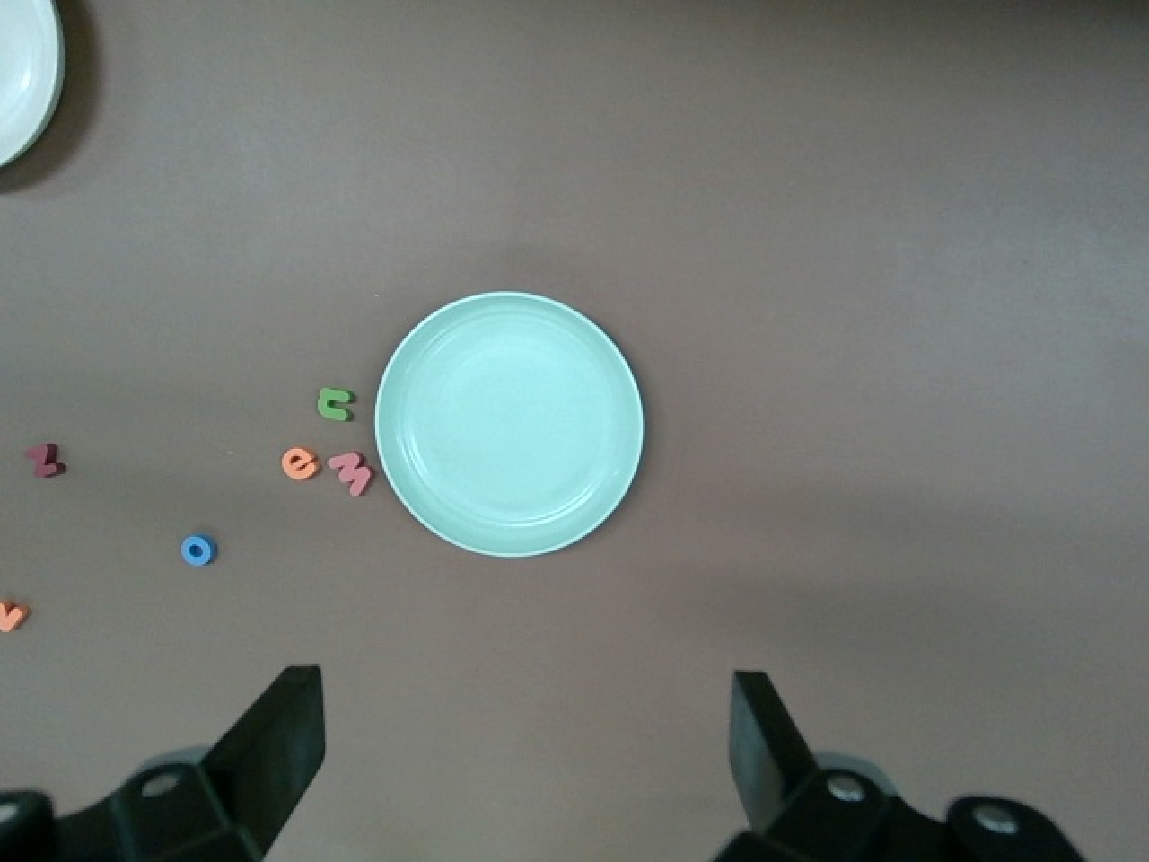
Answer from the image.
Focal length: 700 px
Any idea how wide the blue plate is (cm)? Answer: Approx. 19.7 cm.
Can you tell how far the blue plate is from the camera (cm)? Answer: Approx. 53.0 cm.
